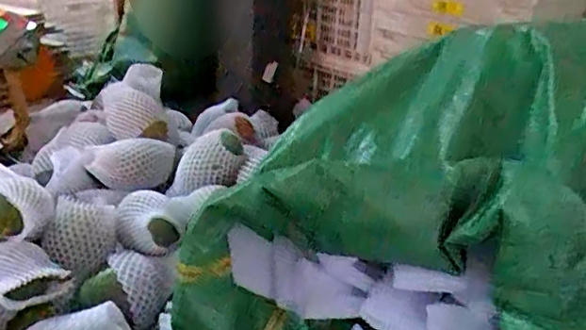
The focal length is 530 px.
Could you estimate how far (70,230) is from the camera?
2.967 feet

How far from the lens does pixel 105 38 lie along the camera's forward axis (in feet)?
7.524

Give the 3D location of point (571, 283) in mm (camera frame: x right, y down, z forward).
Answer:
(306, 130, 585)

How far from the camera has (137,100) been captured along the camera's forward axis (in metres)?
1.227

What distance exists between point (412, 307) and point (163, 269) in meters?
0.412

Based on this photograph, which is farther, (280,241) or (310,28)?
(310,28)

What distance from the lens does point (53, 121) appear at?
148.9cm

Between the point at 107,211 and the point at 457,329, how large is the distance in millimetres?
601

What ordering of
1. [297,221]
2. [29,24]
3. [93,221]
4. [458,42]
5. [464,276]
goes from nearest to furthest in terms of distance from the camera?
[458,42] → [464,276] → [297,221] → [93,221] → [29,24]

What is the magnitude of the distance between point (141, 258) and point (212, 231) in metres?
0.255

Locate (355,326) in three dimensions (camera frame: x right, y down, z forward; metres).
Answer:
(0.086, 0.222, 0.730)

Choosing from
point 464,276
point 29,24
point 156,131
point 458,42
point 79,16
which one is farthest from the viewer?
point 79,16

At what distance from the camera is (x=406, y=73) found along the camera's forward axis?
711 mm

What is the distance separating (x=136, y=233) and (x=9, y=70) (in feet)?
2.822

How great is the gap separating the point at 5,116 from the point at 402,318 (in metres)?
1.291

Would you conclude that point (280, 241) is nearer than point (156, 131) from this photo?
Yes

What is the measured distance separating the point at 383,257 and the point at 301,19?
97.7 centimetres

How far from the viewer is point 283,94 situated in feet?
4.739

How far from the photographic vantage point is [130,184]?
3.440 feet

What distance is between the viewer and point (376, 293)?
72.4 cm

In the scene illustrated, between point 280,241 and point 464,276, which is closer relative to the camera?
point 464,276

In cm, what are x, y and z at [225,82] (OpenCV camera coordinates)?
(-19.7, -24.1, 155.4)

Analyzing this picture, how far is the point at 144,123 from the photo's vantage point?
3.824 feet
